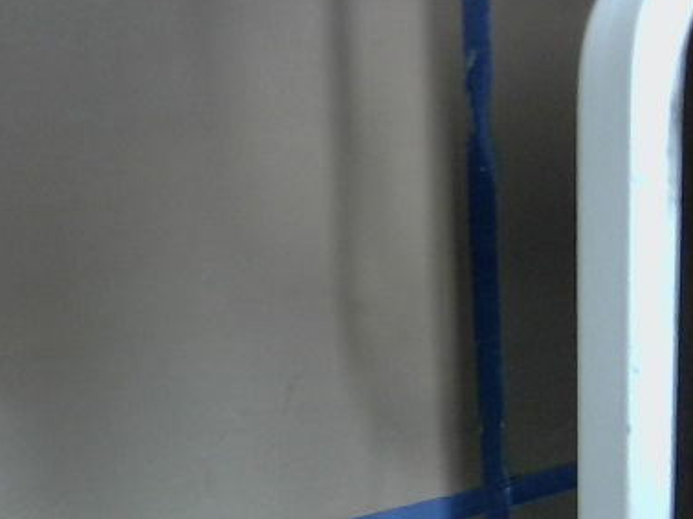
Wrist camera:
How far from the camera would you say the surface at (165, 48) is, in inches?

9.5 in

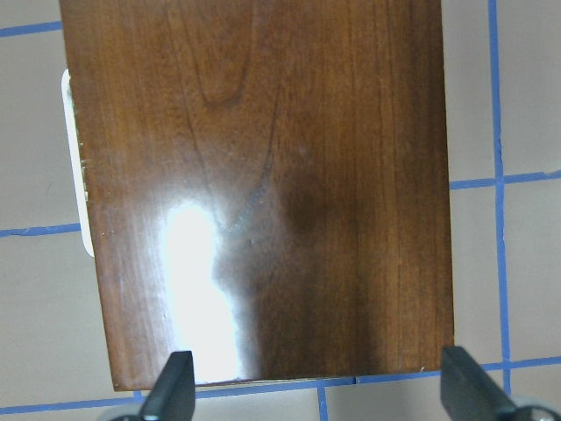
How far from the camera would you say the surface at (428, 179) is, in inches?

11.2 in

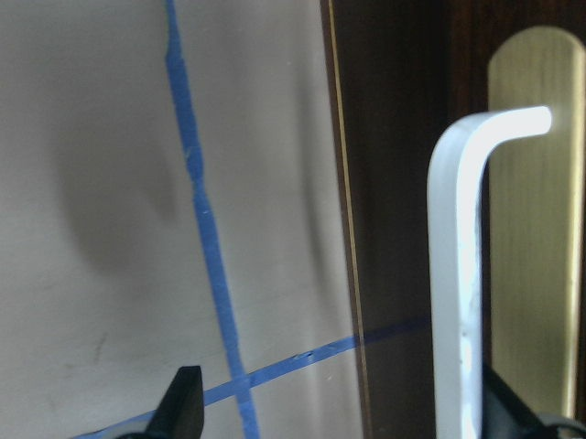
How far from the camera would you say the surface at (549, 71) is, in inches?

5.2 in

